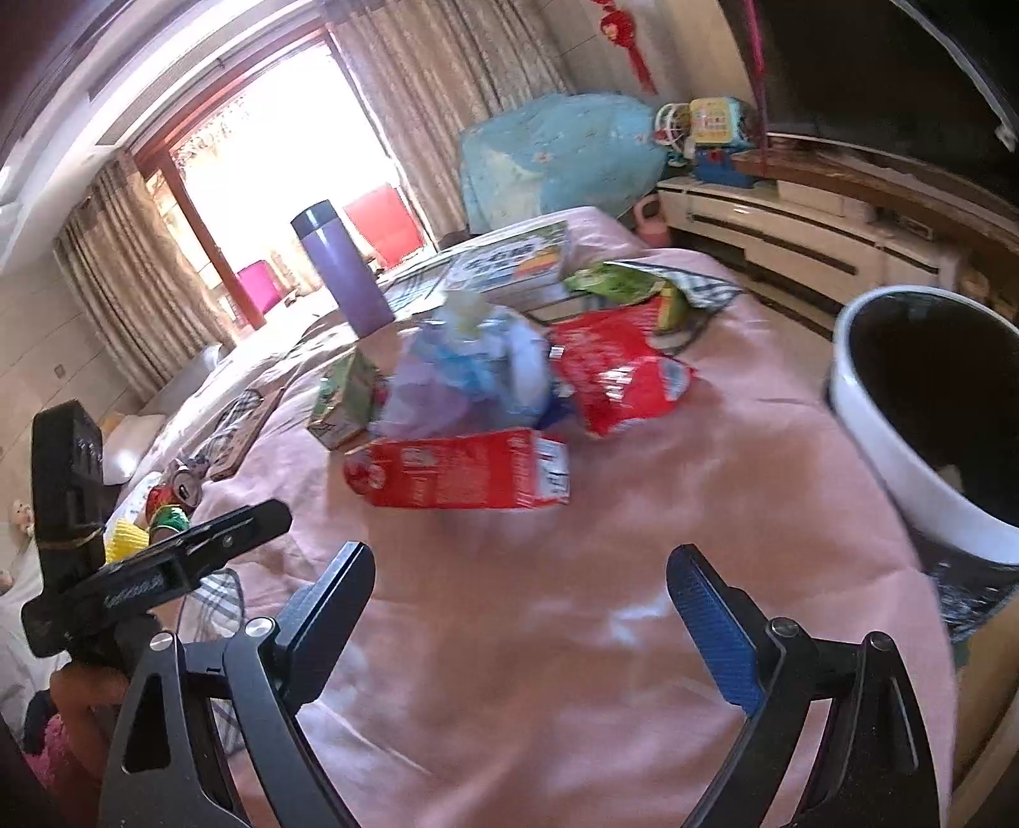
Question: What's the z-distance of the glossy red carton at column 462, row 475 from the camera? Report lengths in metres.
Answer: It's 0.161m away.

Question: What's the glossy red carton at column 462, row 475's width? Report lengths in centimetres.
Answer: It measures about 2.9cm.

